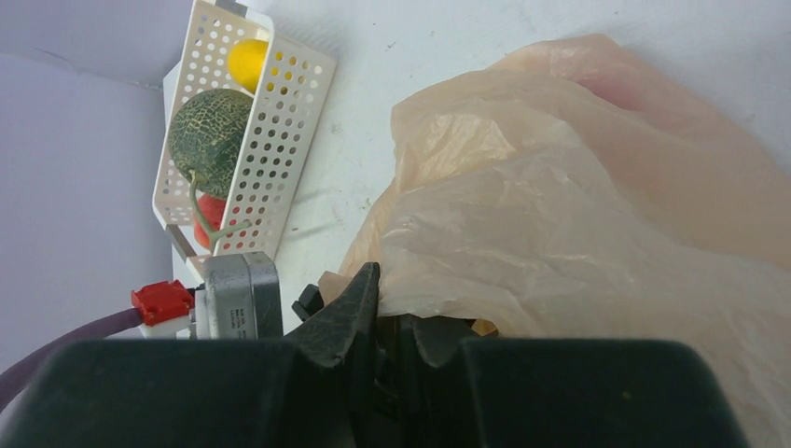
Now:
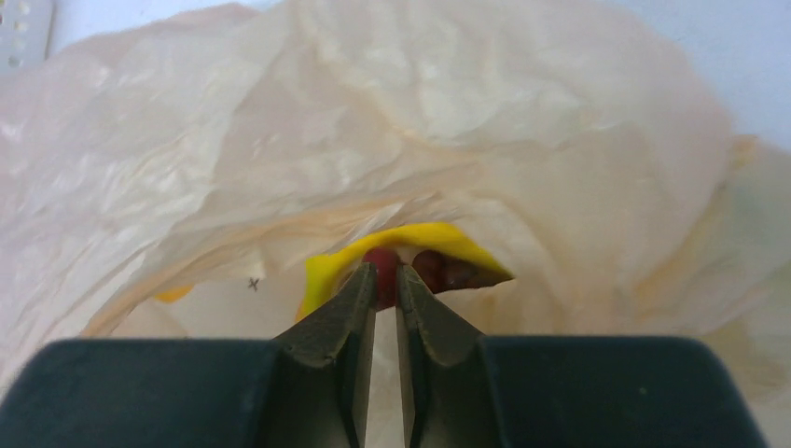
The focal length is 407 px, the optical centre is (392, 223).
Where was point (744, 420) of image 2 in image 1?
on the gripper
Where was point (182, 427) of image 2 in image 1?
on the gripper
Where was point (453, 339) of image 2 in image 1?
on the gripper
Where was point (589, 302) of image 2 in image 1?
out of view
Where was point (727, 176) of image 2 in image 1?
out of view
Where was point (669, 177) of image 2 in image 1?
out of view
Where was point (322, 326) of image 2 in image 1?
on the gripper
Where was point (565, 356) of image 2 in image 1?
on the gripper
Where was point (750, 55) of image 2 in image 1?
out of view
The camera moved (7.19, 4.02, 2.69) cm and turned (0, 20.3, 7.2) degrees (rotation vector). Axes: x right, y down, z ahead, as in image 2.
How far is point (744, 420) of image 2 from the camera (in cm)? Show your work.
Match in image 1: it moves with the camera, so can't triangulate
Depth by eye ≈ 2.9 cm
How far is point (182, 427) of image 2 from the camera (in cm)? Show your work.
Match in image 1: it moves with the camera, so can't triangulate
Depth by eye ≈ 2.8 cm
